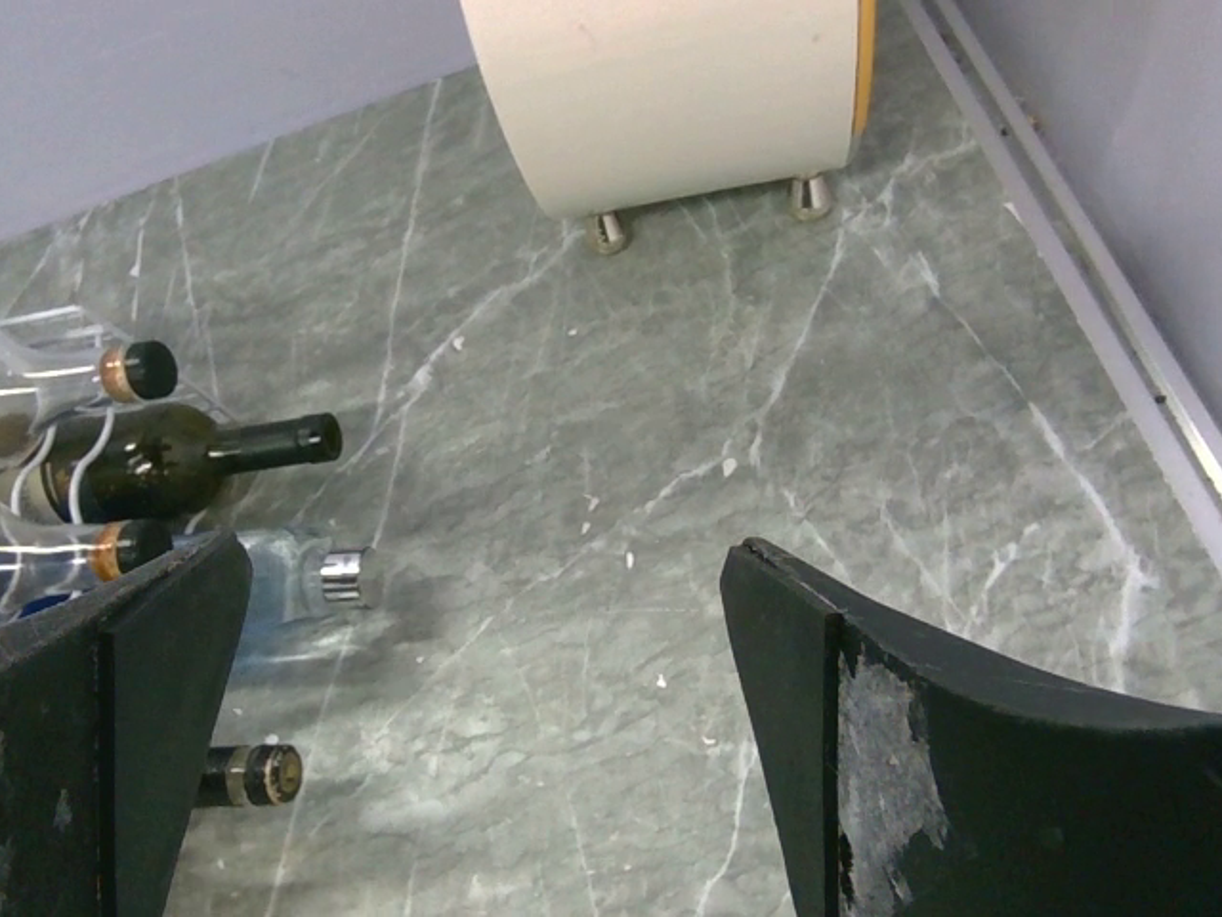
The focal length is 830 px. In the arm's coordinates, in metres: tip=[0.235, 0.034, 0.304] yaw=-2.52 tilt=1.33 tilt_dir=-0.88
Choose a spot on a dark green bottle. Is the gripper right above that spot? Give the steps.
Dark green bottle: pixel (159, 469)
Where the gripper would land: (674, 747)
Error right in the picture ≈ -0.284 m
Error up in the picture ≈ 0.159 m
Picture right, in the arm's axes = (cos(yaw), sin(yaw)) = (cos(-2.52), sin(-2.52)) = (-0.813, -0.582)
Picture up, in the arm's axes = (-sin(yaw), cos(yaw)) = (0.582, -0.813)
Move = error right × picture right + error up × picture up = -0.284 × (-0.813, -0.582) + 0.159 × (0.582, -0.813) = (0.323, 0.036) m
Goal = tip + move = (0.235, 0.034) + (0.323, 0.036) = (0.558, 0.070) m
Length of the move = √(0.323² + 0.036²) = 0.325 m
Lined up (within 0.02 m)? 0.325 ≥ 0.02, so no
